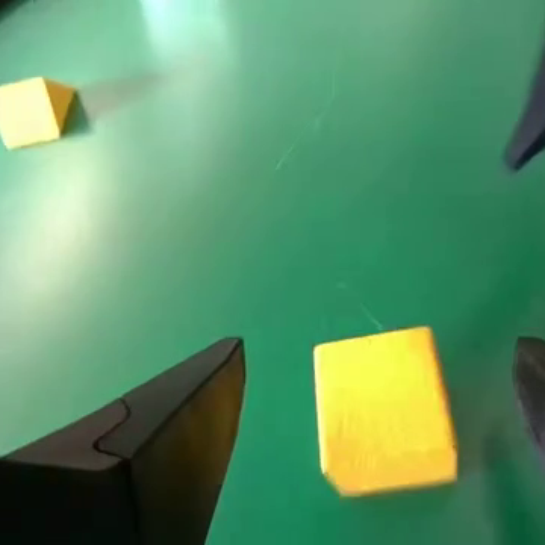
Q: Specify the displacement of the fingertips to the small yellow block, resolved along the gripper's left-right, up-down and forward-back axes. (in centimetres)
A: 0.1 centimeters left, 0.8 centimeters down and 0.6 centimeters back, relative to the hand.
